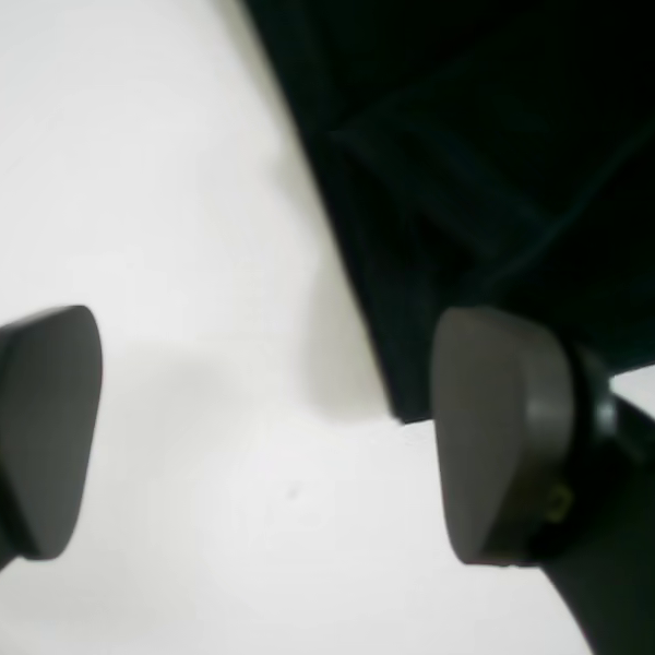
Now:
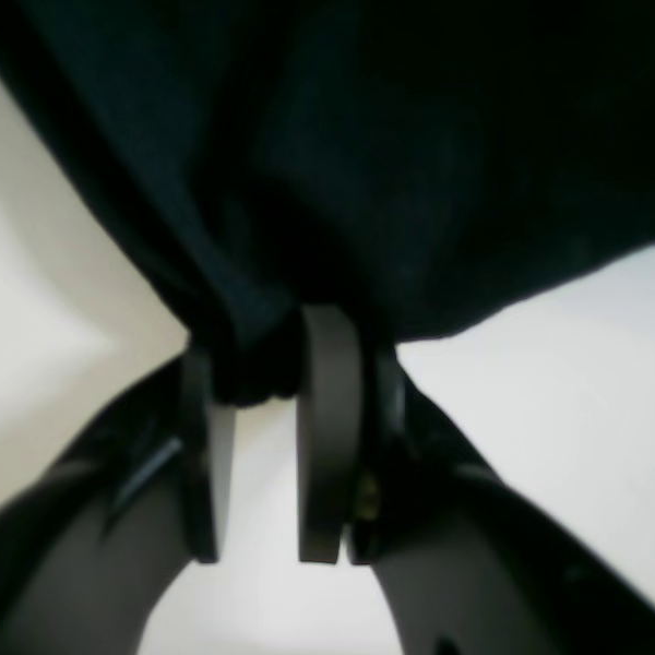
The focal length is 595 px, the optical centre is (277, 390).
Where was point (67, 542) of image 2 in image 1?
on the gripper
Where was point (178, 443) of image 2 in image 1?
on the gripper
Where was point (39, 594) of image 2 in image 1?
on the gripper
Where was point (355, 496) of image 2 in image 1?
on the gripper
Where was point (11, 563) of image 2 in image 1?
on the gripper
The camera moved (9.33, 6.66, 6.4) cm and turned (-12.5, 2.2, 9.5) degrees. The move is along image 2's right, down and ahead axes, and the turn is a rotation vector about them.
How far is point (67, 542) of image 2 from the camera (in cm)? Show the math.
Match in image 1: it moves with the camera, so can't triangulate
Depth by eye ≈ 6.6 cm
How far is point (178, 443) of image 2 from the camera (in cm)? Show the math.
Match in image 1: it moves with the camera, so can't triangulate
Depth by eye ≈ 8.8 cm
